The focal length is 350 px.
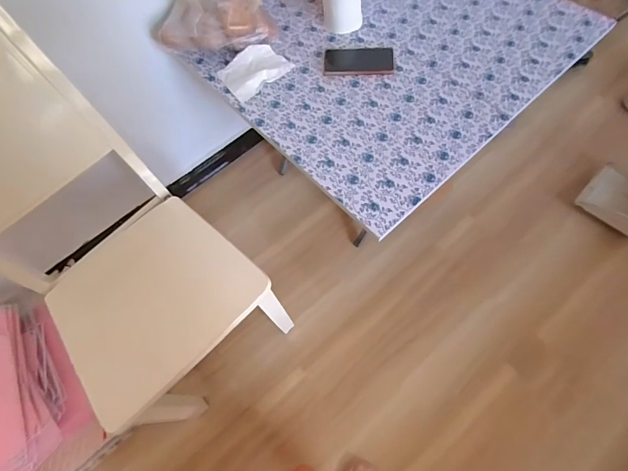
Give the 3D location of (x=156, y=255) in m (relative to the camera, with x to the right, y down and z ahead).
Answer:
(-0.391, 0.049, 0.878)

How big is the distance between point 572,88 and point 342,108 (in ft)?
4.830

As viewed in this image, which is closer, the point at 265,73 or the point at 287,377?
the point at 265,73

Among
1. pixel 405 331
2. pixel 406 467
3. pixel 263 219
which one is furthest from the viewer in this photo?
pixel 263 219

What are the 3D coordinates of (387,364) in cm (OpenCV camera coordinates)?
(23.5, 41.6, 113.5)

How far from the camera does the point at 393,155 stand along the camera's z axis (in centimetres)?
74.0

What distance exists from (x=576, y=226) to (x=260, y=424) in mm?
1299

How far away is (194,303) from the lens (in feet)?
2.748

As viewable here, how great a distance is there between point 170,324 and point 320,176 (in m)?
0.485

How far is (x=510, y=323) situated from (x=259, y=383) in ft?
2.835

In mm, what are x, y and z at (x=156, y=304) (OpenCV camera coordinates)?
(-372, 163, 835)

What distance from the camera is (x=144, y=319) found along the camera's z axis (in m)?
0.817

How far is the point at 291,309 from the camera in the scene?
47.30 inches

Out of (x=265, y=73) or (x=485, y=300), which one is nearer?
(x=265, y=73)

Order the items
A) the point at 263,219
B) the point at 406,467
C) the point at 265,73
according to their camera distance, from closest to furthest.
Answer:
the point at 265,73 → the point at 406,467 → the point at 263,219

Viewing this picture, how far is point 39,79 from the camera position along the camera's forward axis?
2.211 feet

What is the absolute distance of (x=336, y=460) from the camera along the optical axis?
1.034 meters

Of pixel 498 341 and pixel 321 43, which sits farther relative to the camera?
pixel 498 341

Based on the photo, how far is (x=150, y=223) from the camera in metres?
0.904

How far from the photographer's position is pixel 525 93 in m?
0.785

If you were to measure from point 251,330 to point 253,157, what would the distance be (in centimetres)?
70.4

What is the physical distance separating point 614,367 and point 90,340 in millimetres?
1510

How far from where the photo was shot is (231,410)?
1094 millimetres
